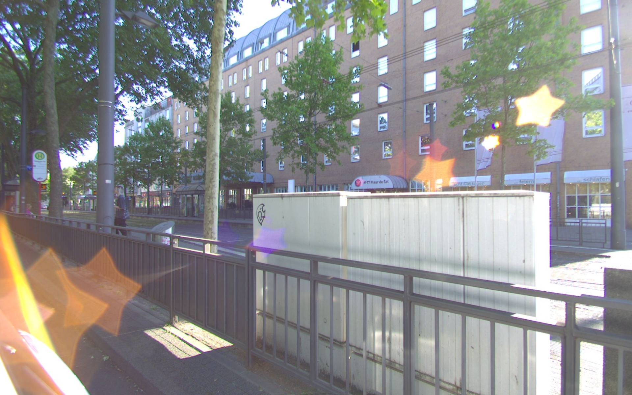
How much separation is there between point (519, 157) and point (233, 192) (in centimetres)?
3820

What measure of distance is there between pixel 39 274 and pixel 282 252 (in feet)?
20.8

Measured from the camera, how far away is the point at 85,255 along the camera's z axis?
619 centimetres

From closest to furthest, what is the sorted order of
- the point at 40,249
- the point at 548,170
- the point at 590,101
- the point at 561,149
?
the point at 40,249, the point at 590,101, the point at 561,149, the point at 548,170

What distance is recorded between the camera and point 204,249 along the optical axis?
10052 millimetres

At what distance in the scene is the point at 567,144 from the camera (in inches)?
894

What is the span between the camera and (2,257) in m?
9.36

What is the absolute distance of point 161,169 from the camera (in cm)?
3911

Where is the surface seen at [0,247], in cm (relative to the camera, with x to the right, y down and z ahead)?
(-987, 159, 1044)

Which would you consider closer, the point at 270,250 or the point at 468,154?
the point at 270,250

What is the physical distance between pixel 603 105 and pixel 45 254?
18.1 meters

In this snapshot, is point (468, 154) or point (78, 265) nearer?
point (78, 265)

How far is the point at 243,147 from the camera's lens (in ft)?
103

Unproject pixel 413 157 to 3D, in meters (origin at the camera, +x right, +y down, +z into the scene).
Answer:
(9.46, -3.53, 30.33)

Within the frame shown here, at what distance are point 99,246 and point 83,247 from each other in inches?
37.7

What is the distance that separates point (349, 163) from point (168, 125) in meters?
22.5

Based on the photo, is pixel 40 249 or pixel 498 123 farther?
pixel 498 123

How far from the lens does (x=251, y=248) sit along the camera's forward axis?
39.7ft

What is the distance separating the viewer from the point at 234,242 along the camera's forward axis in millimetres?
13824

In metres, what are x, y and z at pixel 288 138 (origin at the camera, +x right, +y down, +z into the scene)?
(-1.40, -3.48, 20.41)

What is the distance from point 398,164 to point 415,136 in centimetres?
290

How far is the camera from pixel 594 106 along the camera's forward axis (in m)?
11.0

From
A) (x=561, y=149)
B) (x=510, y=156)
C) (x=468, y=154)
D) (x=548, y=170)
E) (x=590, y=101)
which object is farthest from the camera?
(x=468, y=154)
